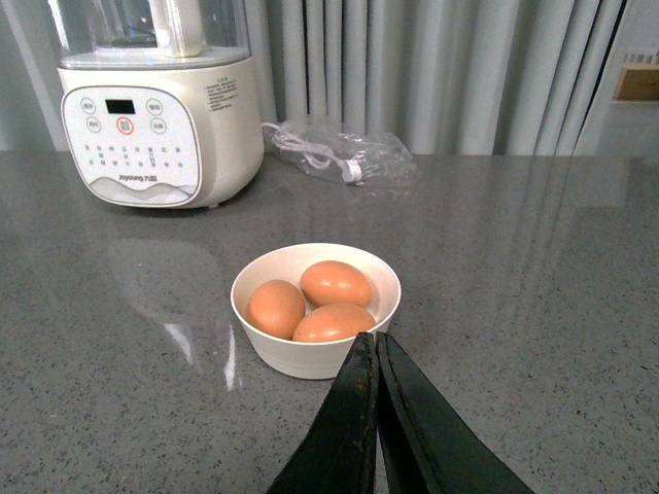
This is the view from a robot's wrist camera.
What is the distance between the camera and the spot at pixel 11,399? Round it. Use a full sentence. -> The camera sees the spot at pixel 11,399 at a depth of 26 centimeters.
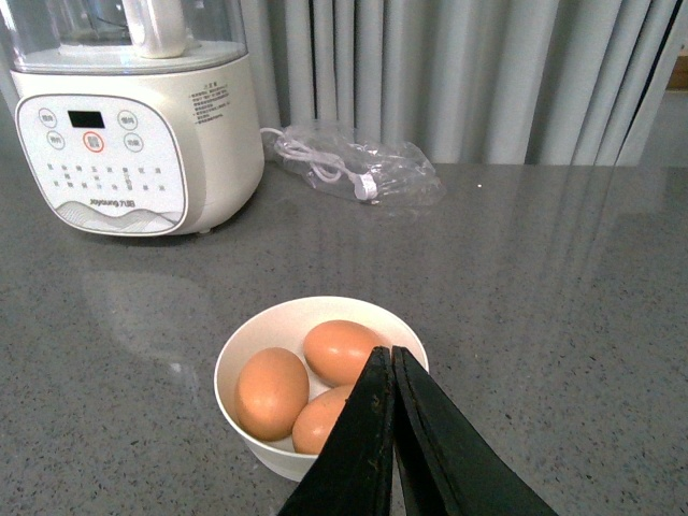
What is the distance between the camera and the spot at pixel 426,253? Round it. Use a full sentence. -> The camera sees the spot at pixel 426,253 at a depth of 43 centimeters.
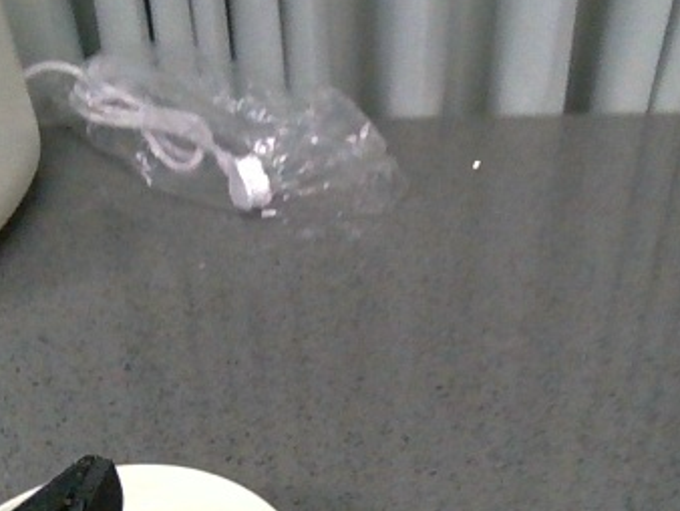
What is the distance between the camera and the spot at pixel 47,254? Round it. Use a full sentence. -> The camera sees the spot at pixel 47,254 at a depth of 47 centimeters.
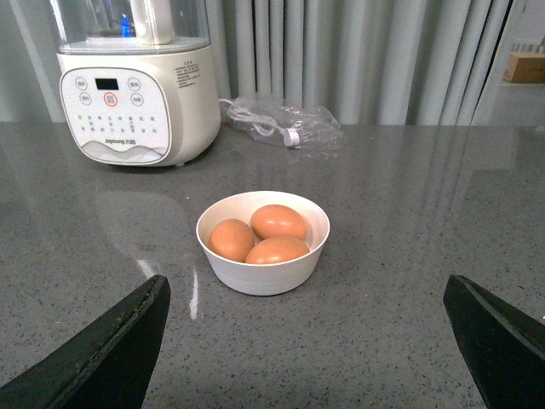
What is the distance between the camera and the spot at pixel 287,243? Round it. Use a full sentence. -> The camera sees the spot at pixel 287,243 at a depth of 29 centimeters.
